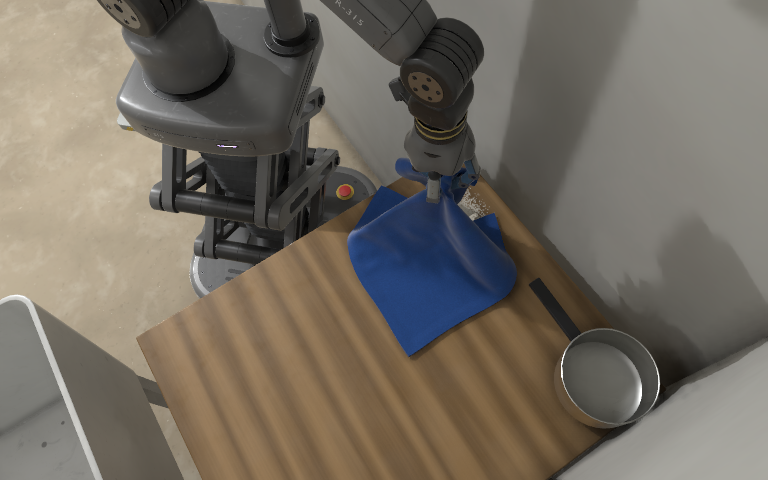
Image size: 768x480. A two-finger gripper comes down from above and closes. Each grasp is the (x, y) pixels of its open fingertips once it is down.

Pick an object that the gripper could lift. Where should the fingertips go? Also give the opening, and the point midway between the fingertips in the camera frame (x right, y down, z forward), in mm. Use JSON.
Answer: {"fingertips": [[560, 419], [580, 395]], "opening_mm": 43, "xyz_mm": [246, 221, 763]}

